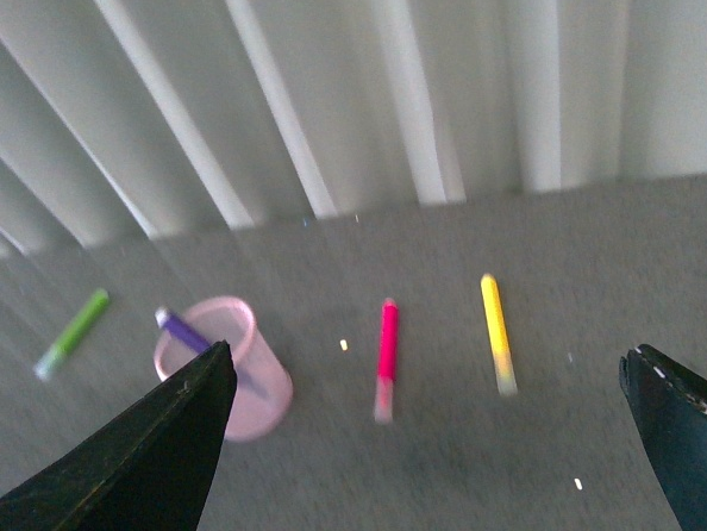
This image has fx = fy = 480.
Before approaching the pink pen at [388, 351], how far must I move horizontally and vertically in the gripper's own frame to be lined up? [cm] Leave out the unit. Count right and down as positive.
[-0.2, 24.1]
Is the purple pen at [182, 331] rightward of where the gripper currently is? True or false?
false
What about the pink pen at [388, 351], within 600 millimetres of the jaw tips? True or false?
true
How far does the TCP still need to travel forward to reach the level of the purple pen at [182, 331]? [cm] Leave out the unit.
23.2
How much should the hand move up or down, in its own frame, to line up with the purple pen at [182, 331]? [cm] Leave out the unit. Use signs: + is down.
18.6
